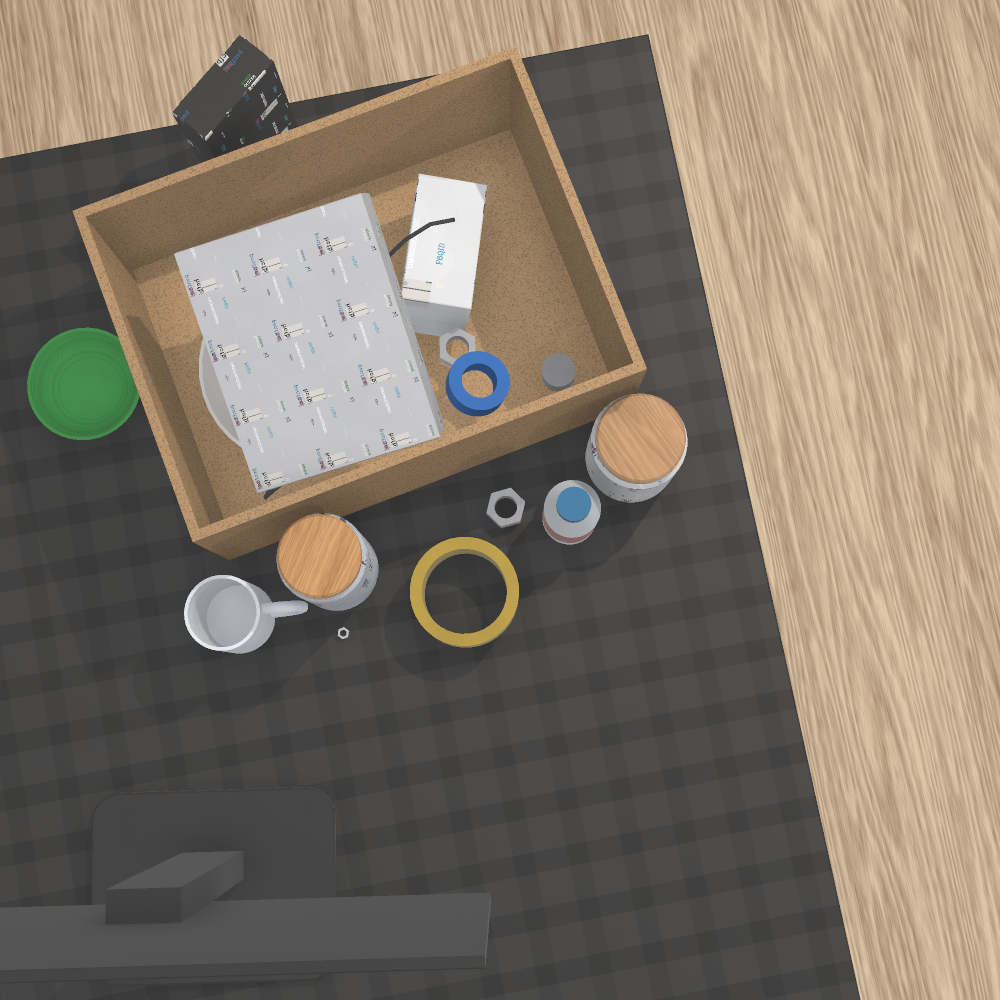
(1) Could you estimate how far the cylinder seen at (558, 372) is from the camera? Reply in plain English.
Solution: The cylinder seen at (558, 372) lies at roughly 1.44 m from the camera.
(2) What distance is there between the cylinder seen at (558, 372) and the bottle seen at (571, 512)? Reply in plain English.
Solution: The segment joining the cylinder seen at (558, 372) and the bottle seen at (571, 512) has a length of 0.16 m.
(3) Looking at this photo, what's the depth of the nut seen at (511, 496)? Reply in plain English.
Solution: The camera depth at the nut seen at (511, 496) is 1.44 m.
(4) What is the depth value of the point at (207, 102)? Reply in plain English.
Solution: The point at (207, 102) lies at roughly 1.31 m from the camera.
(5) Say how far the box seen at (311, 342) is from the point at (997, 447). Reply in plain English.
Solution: The distance of the box seen at (311, 342) from the point at (997, 447) is about 1.42 m.
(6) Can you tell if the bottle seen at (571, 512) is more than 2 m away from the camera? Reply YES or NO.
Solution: NO
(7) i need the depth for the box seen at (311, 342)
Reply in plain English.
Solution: The photo places the box seen at (311, 342) at a depth of 1.28 m.
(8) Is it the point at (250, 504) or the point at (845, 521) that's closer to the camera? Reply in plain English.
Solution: Comparing the point at (250, 504) and the point at (845, 521), the smaller distance from the camera belongs to the point at (250, 504).
